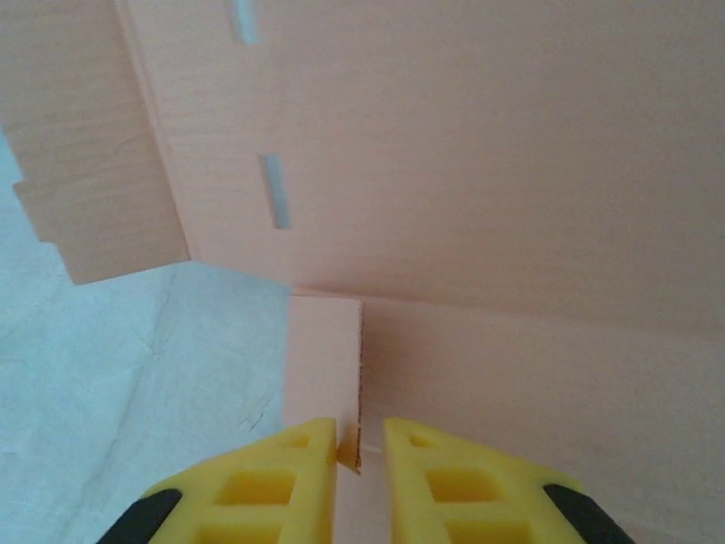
The camera is separated from pixel x=75, y=447 by 21 centimeters.
Ranking pixel x=487, y=512 and pixel x=295, y=418 by depth, the farther comes out as pixel x=295, y=418.
As the crow flies, pixel x=393, y=47 to pixel x=295, y=418 is 9 centimeters.
Of pixel x=40, y=274 and pixel x=393, y=47, the lower depth value goes to pixel x=393, y=47.
Pixel x=207, y=94 lies at roughly 11 centimeters from the camera.
From the viewpoint of this photo, pixel x=496, y=456 is 7 centimeters away.
Going straight from pixel x=487, y=512 to pixel x=207, y=94 covers 11 centimeters.
